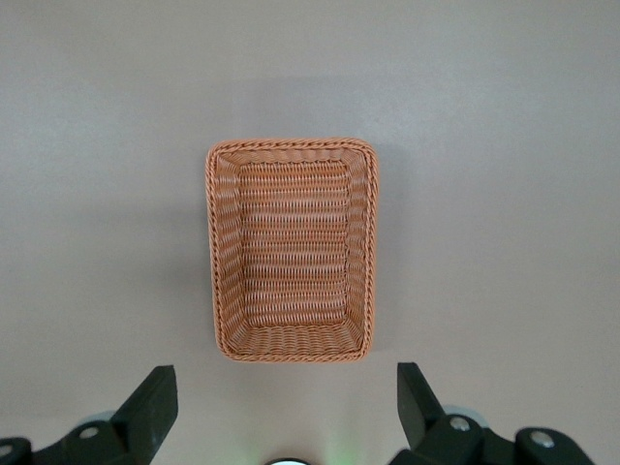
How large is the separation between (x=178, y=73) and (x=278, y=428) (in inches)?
24.62

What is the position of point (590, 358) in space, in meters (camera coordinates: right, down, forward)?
(0.474, 0.213, 0.633)

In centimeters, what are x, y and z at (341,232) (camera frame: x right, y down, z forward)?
(4.6, -0.3, 60.2)

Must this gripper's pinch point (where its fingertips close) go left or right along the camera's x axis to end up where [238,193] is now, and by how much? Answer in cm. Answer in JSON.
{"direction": "left", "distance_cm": 10.6}

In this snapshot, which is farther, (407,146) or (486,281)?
(486,281)

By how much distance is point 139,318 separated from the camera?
25.41 inches

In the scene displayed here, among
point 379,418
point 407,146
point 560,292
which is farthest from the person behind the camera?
point 379,418

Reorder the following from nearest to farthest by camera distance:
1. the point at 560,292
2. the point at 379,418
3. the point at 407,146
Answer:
the point at 407,146, the point at 560,292, the point at 379,418

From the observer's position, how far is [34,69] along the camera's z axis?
1.875 ft

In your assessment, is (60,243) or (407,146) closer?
(407,146)

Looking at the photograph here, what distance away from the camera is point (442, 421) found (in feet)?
0.353

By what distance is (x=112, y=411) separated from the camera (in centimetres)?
68.3

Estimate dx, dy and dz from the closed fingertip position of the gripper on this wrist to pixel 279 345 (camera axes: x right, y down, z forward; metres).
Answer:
(-0.042, 0.119, 0.438)

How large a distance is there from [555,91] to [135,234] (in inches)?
27.20

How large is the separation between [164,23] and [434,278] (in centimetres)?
57.4

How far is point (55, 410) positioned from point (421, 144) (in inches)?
31.54

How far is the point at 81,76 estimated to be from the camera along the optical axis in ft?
1.873

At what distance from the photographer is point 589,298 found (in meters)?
0.612

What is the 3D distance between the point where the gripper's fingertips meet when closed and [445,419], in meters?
0.076

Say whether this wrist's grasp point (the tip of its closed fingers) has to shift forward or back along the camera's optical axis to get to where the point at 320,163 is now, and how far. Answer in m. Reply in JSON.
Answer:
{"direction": "forward", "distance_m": 0.417}

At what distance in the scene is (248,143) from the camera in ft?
1.746

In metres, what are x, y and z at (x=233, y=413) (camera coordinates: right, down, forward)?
(-0.142, 0.325, 0.675)

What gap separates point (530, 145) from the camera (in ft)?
1.862

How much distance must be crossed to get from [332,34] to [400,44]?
100 mm

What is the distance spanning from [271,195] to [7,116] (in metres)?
0.436

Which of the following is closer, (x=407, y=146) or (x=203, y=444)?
(x=407, y=146)

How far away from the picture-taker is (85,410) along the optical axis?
0.686 m
